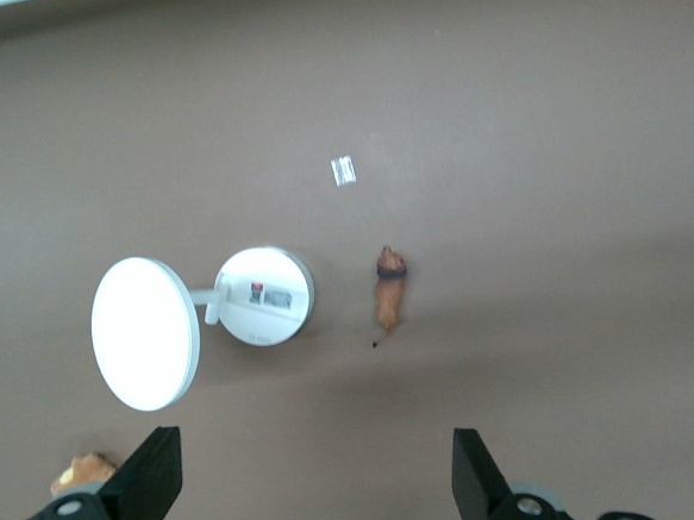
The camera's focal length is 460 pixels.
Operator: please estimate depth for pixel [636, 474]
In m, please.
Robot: 0.552 m
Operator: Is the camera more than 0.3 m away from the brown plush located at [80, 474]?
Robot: Yes
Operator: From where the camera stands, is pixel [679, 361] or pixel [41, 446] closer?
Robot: Pixel [679, 361]
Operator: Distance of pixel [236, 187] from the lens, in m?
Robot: 0.574 m
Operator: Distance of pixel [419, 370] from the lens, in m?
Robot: 0.569 m
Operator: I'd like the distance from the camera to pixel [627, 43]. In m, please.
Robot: 0.516 m
